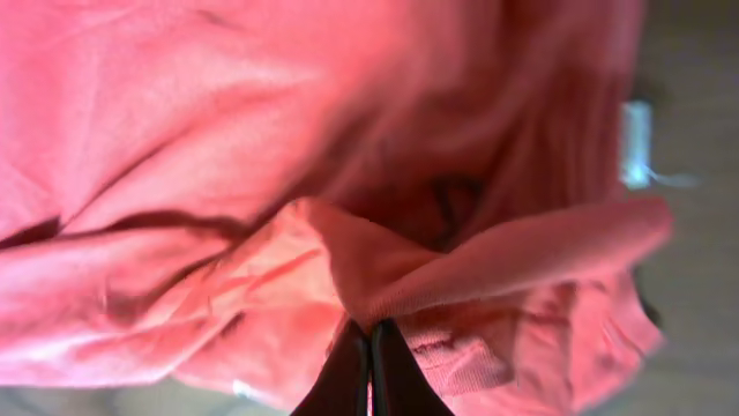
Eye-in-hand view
Does the part of the red-orange T-shirt @ (231, 116) fall inside the left half of the frame?
a. yes b. no
a
If you stood in front of the camera looking at it, would the red-orange T-shirt @ (231, 116) be on your left?
a. no b. yes
a
